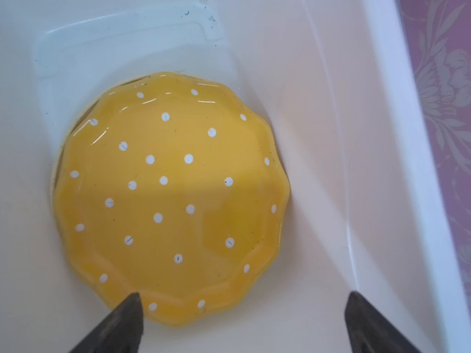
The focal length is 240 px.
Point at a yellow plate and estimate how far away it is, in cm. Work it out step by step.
Location: (170, 181)
Opposite edges: (131, 81), (209, 313)
Size in the image = √((209 - 131)² + (313 - 81)²) = 245 px
Real size ≈ 19.4 cm
Distance = focal length · real size / size in the image = 240 · 19.4 / 245 = 19.0 cm
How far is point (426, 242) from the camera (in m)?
0.09
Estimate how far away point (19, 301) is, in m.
0.15
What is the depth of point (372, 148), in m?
0.10
